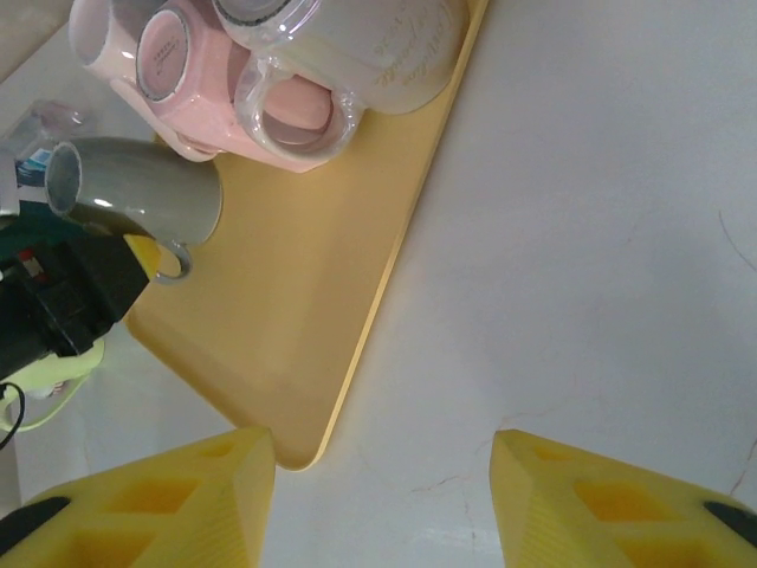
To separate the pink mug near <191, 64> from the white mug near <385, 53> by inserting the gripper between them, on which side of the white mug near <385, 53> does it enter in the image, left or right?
left
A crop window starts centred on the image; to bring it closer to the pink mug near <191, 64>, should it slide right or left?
left
